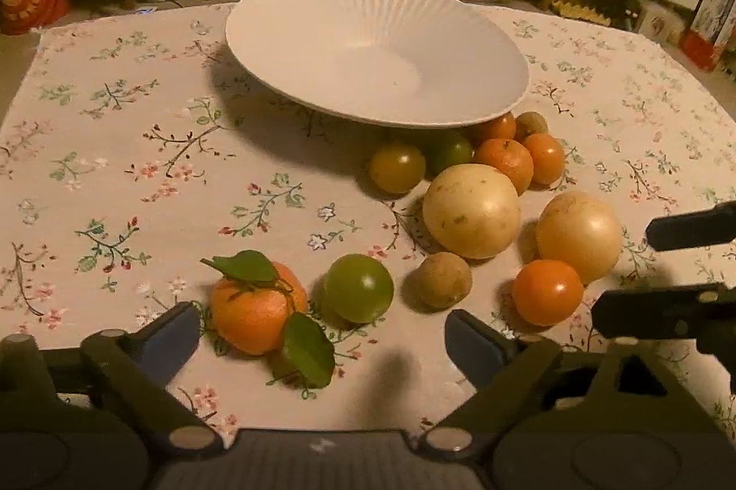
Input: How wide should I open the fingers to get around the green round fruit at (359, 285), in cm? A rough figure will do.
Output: 3
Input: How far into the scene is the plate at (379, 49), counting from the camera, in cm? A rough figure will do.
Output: 33
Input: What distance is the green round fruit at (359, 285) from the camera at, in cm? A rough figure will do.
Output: 18
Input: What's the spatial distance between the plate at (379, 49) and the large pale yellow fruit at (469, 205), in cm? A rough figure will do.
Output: 18
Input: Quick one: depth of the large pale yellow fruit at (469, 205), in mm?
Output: 197
